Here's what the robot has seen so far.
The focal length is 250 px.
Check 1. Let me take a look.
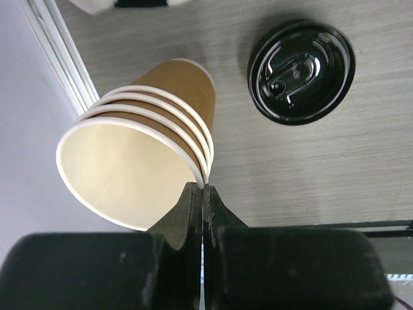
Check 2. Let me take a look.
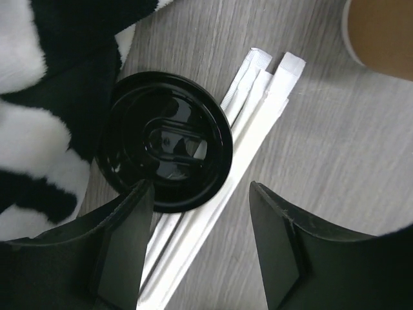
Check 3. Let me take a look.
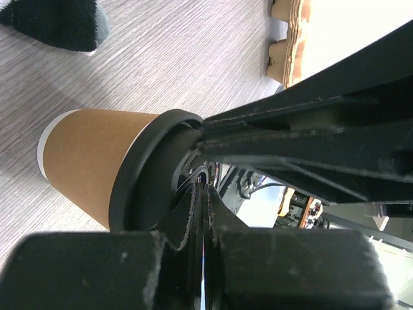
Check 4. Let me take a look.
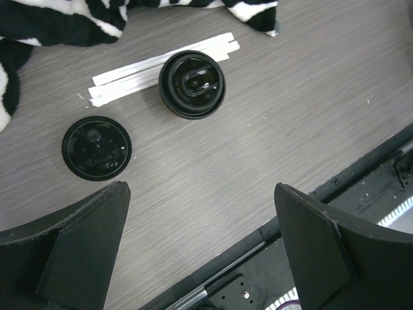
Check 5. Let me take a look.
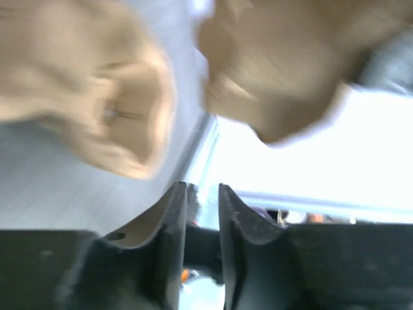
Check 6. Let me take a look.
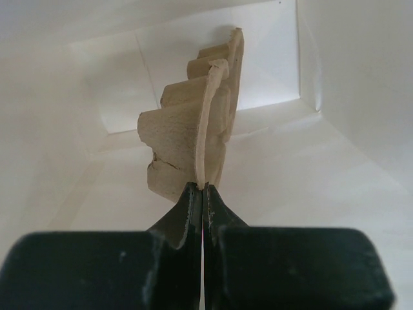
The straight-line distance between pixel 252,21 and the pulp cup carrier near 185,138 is 22.1 cm.
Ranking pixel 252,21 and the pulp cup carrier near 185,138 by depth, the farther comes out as pixel 252,21.
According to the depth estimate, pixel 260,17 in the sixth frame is 28.8 cm from the camera.
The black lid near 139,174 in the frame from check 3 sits 11.3 cm from the camera.
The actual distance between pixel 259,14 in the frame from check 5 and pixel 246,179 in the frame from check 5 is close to 62.8 cm.
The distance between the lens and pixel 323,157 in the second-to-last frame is 59.0 cm.
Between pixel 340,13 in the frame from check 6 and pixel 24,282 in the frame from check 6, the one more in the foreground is pixel 24,282 in the frame from check 6.
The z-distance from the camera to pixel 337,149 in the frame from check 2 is 17.8 cm.
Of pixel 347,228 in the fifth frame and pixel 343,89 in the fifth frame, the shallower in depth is pixel 347,228 in the fifth frame.
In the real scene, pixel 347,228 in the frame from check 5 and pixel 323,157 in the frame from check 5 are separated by 60.9 cm, point to point.
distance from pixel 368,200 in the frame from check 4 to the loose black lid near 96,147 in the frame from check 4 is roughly 54.3 cm
